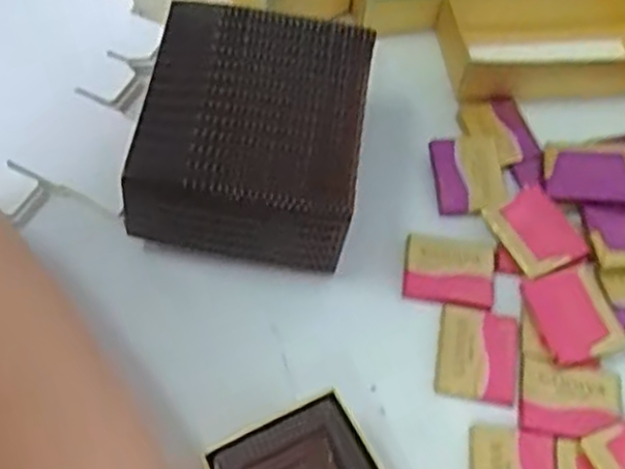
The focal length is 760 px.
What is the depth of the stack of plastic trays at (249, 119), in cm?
34.6
